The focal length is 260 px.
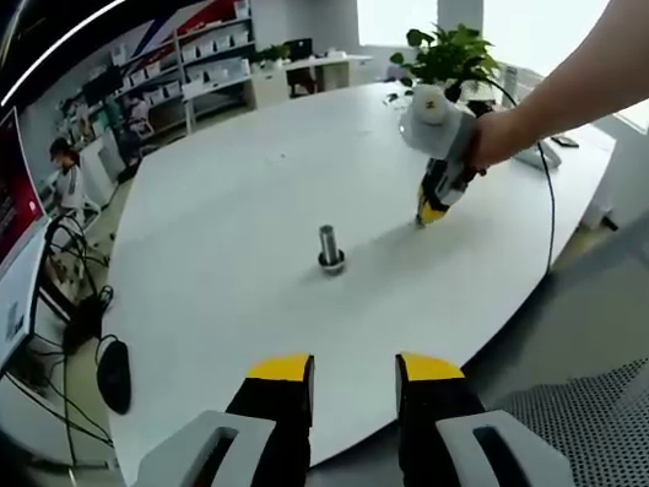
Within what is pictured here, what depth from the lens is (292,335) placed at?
293 mm

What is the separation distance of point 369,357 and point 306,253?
18.1cm

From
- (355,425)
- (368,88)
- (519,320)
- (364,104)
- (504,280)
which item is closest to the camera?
(355,425)

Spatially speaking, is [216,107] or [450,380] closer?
[450,380]

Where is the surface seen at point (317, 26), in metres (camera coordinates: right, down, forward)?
(-0.272, -4.248, 3.791)

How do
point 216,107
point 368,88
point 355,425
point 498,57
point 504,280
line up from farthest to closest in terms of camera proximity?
point 216,107, point 498,57, point 368,88, point 504,280, point 355,425

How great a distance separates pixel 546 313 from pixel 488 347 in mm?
111

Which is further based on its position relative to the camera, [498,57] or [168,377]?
[498,57]

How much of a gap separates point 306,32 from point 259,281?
5592mm

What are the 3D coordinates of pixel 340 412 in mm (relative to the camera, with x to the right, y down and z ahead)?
(12, 171, 223)

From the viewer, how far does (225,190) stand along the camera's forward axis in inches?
21.65

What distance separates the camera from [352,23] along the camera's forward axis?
3.185 meters

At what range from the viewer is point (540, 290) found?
0.889 feet

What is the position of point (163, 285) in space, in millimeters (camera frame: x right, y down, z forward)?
(-272, 70, 373)

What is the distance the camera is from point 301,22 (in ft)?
12.409

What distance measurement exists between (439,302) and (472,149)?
0.627ft

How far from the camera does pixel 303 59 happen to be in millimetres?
2970

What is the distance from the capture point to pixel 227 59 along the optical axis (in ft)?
12.493

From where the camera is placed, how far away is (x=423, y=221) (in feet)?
1.207

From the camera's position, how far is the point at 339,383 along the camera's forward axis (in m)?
0.246

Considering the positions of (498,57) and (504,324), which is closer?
(504,324)

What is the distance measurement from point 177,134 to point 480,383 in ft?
15.572

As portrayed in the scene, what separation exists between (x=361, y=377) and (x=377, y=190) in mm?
336
